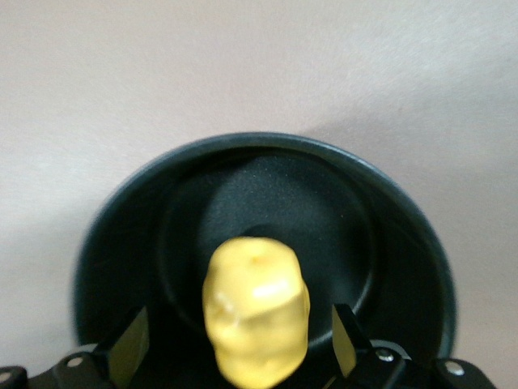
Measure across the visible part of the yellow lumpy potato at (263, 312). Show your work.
Actual size: about 6.3 cm
Endpoints: (203, 312), (309, 312)
Size in the image = 309 - 203 = 106 px
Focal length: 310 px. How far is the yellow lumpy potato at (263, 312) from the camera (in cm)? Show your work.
Depth = focal length * actual size / size in the image = 310 * 6.3 / 106 = 18.4 cm
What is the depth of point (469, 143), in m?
0.199
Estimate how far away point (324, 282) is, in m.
0.220
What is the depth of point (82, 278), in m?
0.145
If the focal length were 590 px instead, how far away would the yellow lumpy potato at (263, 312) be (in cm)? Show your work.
Depth = focal length * actual size / size in the image = 590 * 6.3 / 106 = 35.1 cm
